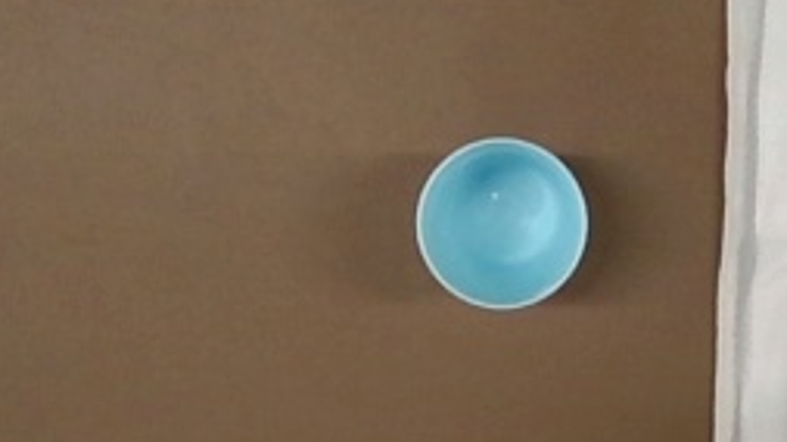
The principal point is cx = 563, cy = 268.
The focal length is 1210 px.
pos of the small light-blue blue cup relative to cam, x forward, y left, z up, in mm
[622, 31, 30]
